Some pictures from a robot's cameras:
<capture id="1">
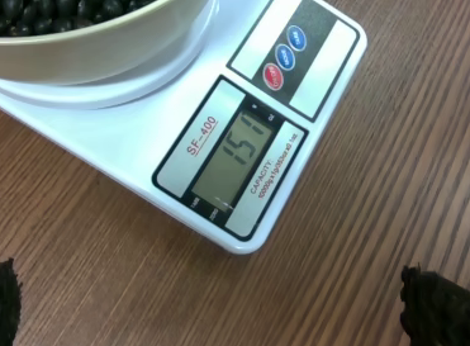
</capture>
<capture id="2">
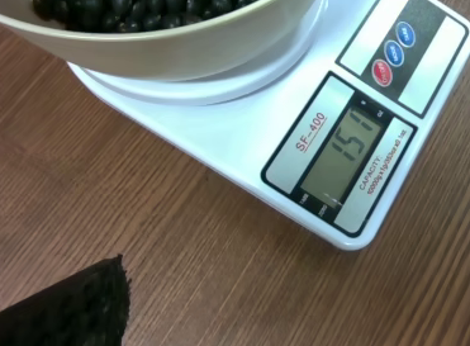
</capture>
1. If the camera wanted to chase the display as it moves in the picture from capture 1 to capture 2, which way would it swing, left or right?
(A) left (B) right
(B)
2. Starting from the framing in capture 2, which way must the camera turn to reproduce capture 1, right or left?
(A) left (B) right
(B)
